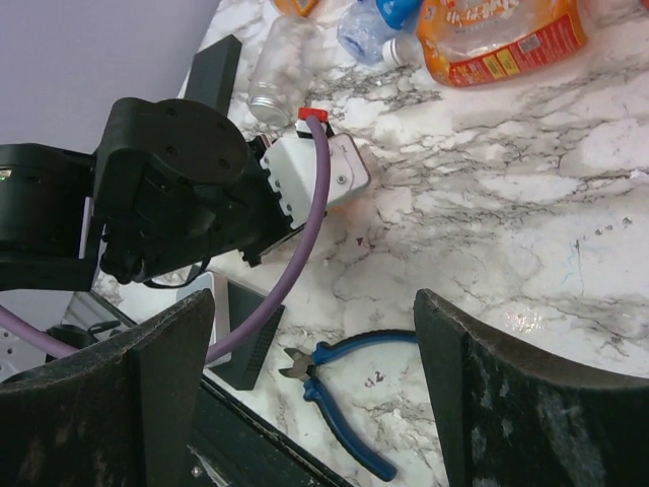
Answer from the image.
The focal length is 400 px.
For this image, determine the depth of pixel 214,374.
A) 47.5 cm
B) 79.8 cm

A) 47.5 cm

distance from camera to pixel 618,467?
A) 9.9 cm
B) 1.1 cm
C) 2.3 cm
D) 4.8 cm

D) 4.8 cm

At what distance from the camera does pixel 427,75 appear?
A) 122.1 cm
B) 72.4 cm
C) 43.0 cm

C) 43.0 cm

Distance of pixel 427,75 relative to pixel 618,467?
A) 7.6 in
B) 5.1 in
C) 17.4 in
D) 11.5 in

C) 17.4 in

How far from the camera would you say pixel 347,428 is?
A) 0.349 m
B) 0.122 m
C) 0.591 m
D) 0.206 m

A) 0.349 m

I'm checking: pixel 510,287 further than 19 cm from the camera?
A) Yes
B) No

A) Yes

